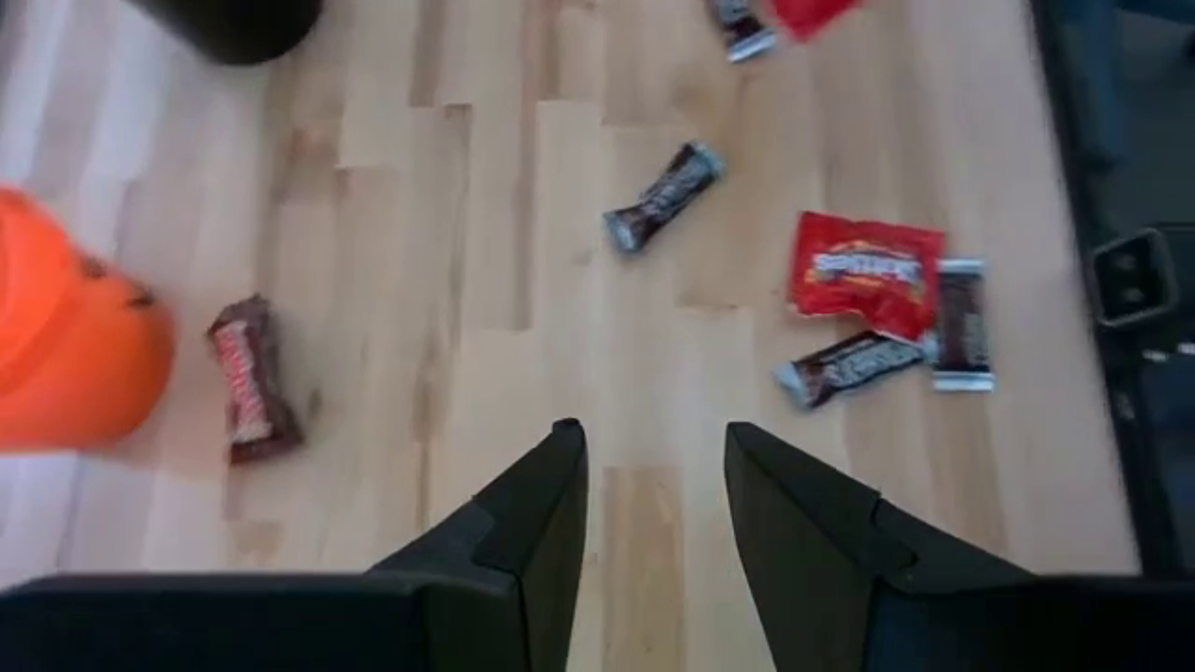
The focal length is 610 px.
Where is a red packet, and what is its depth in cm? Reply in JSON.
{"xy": [865, 262], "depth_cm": 33.9}
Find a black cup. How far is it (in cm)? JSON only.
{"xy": [243, 30], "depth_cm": 38.7}
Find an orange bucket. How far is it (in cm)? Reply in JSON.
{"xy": [84, 320], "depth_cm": 29.4}
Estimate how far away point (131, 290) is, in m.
0.344
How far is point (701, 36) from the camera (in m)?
0.400
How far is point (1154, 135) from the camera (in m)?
0.360
